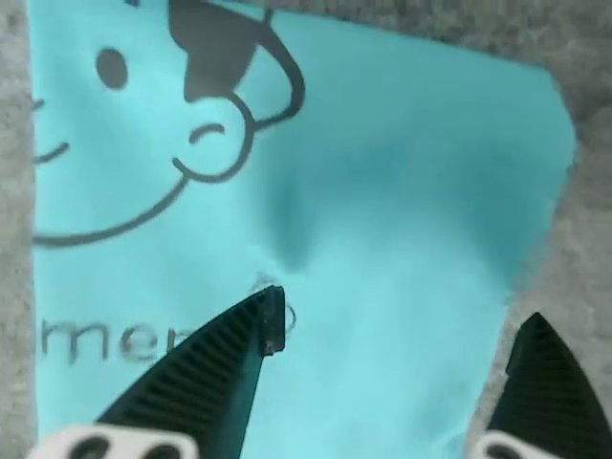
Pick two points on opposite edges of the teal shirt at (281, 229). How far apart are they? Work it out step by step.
Real size ≈ 18.0 cm
Edges: (34, 229), (547, 229)
Size in pixels = 547 - 34 = 513 px
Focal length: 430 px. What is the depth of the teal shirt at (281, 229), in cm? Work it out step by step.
Distance = focal length × real size / size in pixels = 430 × 18.0 / 513 = 15.1 cm
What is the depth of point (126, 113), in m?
0.141
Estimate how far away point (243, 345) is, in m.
0.105
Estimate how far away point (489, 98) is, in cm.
13.1
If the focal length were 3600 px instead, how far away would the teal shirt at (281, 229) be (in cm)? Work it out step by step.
Distance = focal length × real size / size in pixels = 3600 × 18.0 / 513 = 126.3 cm
